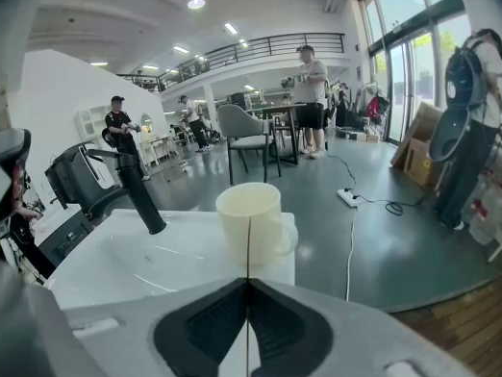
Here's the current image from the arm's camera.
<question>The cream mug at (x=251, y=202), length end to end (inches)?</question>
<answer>4.5 in</answer>
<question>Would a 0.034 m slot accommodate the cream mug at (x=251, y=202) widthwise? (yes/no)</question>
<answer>no</answer>
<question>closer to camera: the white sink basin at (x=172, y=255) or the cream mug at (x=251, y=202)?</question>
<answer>the cream mug</answer>
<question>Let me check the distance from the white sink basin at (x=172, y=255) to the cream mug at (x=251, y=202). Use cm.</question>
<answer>19.1 cm</answer>
